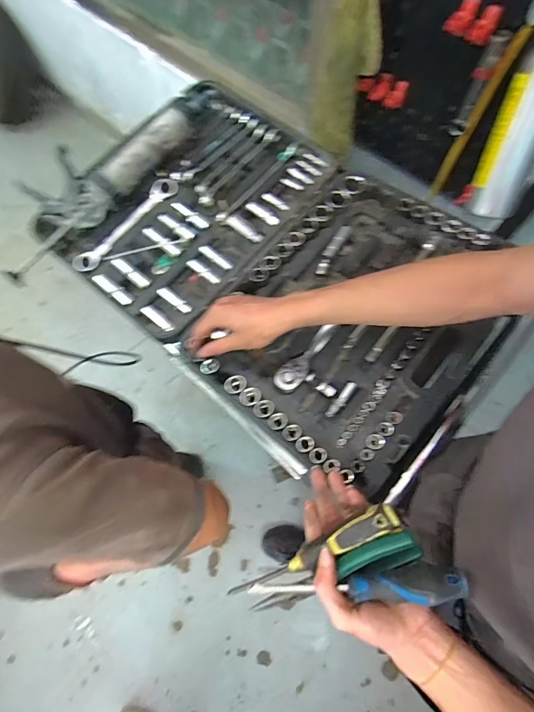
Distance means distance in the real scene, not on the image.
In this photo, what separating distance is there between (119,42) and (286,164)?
127.8 cm

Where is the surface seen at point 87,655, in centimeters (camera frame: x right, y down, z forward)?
(-67.3, 112.1, 132.2)

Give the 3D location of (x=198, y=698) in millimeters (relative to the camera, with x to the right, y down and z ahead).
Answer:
(-247, 1237, 1282)

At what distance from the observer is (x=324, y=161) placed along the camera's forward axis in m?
0.694

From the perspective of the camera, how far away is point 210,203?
67.5 cm

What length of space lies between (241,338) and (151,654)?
1.471 meters

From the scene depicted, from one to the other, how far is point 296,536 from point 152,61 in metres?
1.871

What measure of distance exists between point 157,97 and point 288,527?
73.78 inches

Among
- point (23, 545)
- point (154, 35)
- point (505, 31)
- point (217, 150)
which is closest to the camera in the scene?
point (23, 545)

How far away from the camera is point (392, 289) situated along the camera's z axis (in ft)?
1.426

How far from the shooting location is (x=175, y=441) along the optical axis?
151.7 centimetres

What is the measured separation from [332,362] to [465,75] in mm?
594

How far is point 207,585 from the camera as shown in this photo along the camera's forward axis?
4.513 feet

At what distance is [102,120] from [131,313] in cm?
220.4

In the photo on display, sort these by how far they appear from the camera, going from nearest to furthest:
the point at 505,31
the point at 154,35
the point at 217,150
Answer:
the point at 505,31 → the point at 217,150 → the point at 154,35

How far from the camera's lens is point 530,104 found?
0.525 meters

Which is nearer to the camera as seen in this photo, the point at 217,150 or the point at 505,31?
the point at 505,31

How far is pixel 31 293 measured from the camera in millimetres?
1829

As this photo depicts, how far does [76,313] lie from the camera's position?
6.473 feet

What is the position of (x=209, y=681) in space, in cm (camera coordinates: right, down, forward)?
(-21.2, 119.2, 130.0)

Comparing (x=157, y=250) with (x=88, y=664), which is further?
(x=88, y=664)

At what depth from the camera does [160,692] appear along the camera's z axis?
1284 mm

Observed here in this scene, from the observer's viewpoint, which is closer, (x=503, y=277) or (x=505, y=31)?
(x=503, y=277)
